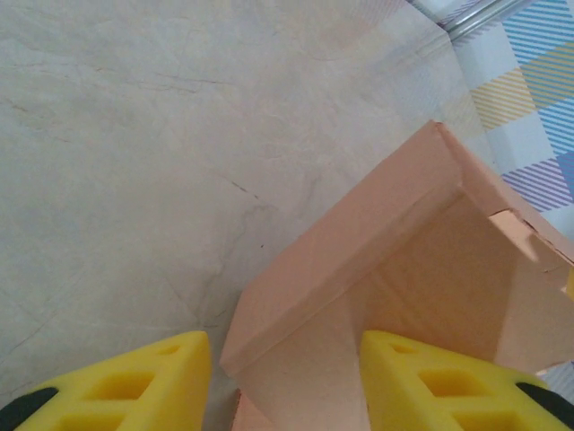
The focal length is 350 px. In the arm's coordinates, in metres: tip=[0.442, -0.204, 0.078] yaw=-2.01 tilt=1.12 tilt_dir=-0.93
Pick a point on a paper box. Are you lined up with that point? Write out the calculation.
Paper box: at (433, 255)
Spot straight below the gripper: (261, 352)
Offset right in the image ≈ 0.007 m
Offset up in the image ≈ 0.018 m
Image right, in the arm's axes = (cos(yaw), sin(yaw)) = (cos(-2.01), sin(-2.01)) = (-0.425, -0.905)
Image up, in the arm's axes = (-sin(yaw), cos(yaw)) = (0.905, -0.425)
Move = offset right × image right + offset up × image up = 0.007 × (-0.425, -0.905) + 0.018 × (0.905, -0.425) = (0.013, -0.014) m
New position = tip + move = (0.442, -0.204) + (0.013, -0.014) = (0.455, -0.218) m
Length of the move = √(0.013² + (-0.014)²) = 0.019 m
Lined up (within 0.02 m)? 0.019 < 0.02, so yes
